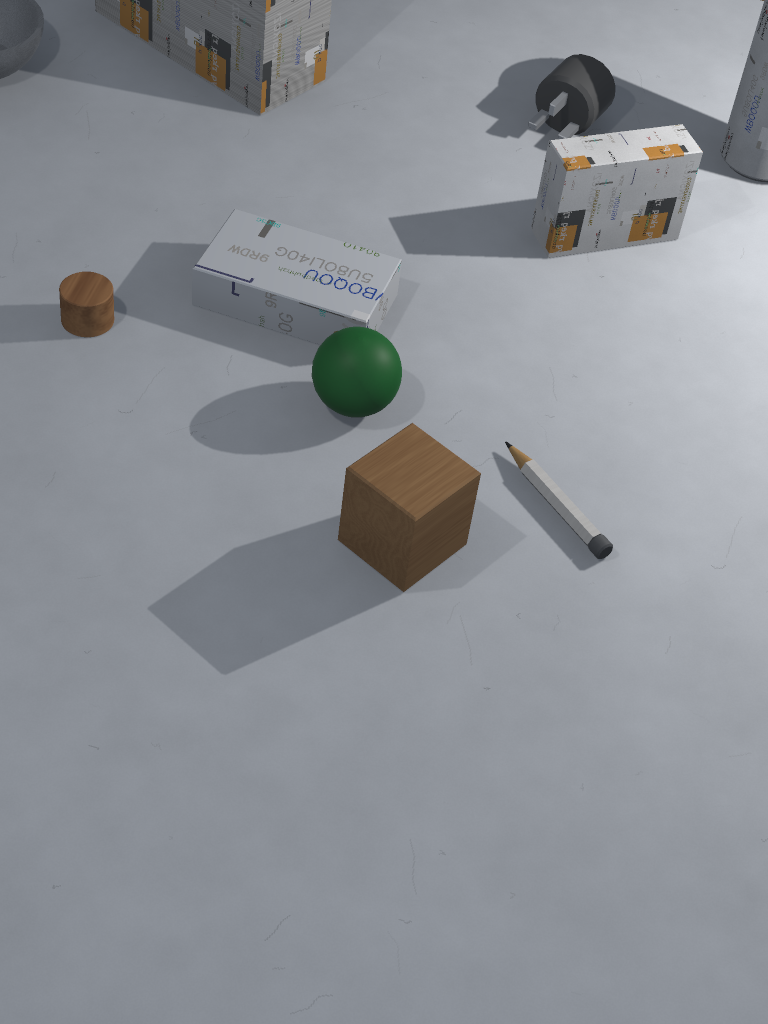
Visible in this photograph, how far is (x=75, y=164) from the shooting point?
102.9cm

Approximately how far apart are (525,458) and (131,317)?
0.785 ft

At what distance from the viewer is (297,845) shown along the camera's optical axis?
72.5cm

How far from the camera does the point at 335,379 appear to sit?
87.2 centimetres

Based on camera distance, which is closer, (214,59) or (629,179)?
(629,179)

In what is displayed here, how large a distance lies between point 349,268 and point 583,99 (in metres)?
0.23

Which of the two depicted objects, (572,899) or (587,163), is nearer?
(572,899)

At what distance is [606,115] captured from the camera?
3.679 feet

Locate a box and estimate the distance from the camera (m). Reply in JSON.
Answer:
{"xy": [615, 190], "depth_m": 0.988}

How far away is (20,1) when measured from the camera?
1091 millimetres

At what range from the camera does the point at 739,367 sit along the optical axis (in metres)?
0.96

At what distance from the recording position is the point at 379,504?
0.80 meters

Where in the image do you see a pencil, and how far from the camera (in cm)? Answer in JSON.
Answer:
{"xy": [562, 504], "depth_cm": 86.3}

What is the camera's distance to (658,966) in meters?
0.70

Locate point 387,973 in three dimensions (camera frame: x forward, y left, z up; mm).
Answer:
(688, -1, -191)

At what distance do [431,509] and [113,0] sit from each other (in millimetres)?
521

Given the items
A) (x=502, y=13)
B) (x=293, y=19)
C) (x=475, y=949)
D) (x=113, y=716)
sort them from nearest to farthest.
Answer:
(x=475, y=949) < (x=113, y=716) < (x=293, y=19) < (x=502, y=13)

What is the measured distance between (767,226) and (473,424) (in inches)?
10.90

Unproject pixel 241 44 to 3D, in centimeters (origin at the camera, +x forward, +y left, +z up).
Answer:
(105.7, 9.0, 29.7)
